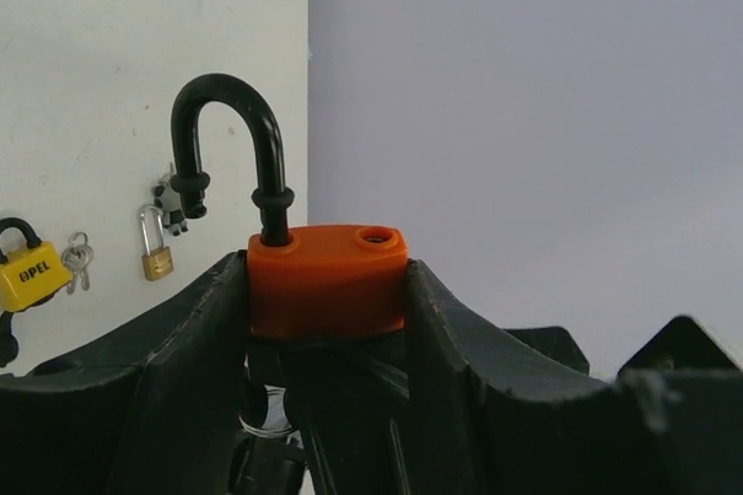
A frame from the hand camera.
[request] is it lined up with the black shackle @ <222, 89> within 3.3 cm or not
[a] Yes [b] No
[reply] b
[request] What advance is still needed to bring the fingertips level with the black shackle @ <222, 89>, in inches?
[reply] 0.8 in
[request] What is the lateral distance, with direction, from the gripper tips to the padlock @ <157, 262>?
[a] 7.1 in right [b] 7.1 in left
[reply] b
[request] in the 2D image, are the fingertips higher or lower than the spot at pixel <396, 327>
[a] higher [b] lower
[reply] a
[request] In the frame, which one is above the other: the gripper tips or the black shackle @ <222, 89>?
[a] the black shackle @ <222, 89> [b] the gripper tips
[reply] a
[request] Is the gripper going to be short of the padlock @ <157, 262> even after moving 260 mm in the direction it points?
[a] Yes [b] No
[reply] b
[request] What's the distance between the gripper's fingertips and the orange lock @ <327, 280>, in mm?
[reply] 17 mm
